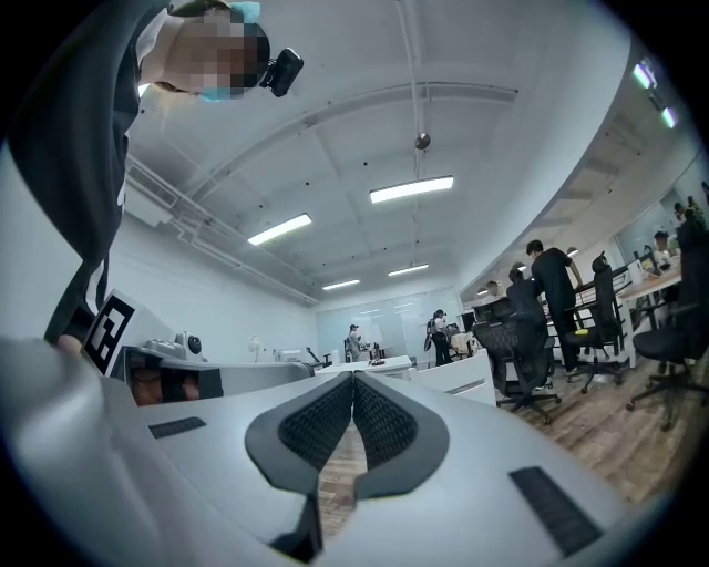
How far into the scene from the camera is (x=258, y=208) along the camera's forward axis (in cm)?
286.8

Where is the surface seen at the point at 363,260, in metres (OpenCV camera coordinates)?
(0.291, -0.944, 5.539)

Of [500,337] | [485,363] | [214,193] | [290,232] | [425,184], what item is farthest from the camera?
[290,232]

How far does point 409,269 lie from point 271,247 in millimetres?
3964

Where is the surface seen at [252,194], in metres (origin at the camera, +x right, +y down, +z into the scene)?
(-1.879, -1.724, 2.510)

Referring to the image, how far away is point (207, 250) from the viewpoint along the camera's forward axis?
2.331 metres

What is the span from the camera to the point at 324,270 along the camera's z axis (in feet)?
19.300

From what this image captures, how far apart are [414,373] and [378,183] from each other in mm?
3195

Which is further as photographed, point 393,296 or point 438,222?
point 393,296

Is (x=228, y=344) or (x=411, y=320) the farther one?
(x=411, y=320)

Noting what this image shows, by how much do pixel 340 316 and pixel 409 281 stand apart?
2723mm

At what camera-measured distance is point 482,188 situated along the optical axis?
8.701ft

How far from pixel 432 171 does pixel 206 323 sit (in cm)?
508.7

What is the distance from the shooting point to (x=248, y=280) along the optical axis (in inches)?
149.13

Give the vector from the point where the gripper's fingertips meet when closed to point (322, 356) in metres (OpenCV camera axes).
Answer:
(-1.137, 2.328, 5.500)

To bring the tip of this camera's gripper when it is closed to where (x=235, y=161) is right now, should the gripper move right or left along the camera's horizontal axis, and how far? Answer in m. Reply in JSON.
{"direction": "left", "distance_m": 1.755}

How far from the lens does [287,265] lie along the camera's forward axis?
4009 mm

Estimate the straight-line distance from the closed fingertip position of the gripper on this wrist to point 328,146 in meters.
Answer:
2.902

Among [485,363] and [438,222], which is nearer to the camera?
[485,363]

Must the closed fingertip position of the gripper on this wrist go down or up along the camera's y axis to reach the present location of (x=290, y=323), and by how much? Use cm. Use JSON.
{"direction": "down", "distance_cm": 104.5}

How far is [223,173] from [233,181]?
11.58 inches

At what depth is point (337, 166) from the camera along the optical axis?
7.763 feet

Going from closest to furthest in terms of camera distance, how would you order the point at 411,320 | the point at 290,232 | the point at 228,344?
1. the point at 228,344
2. the point at 290,232
3. the point at 411,320

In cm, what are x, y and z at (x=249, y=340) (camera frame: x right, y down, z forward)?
(-242.9, 119.2, 337.8)

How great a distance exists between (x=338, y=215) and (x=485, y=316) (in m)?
3.315

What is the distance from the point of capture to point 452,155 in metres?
2.194

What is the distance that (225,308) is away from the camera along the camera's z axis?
2.979m
